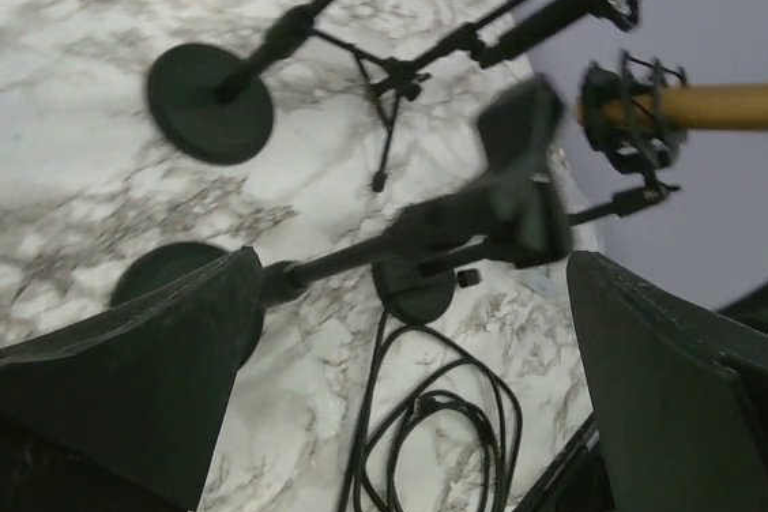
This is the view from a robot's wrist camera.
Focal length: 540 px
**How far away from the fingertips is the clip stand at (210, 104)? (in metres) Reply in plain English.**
roughly 0.357 metres

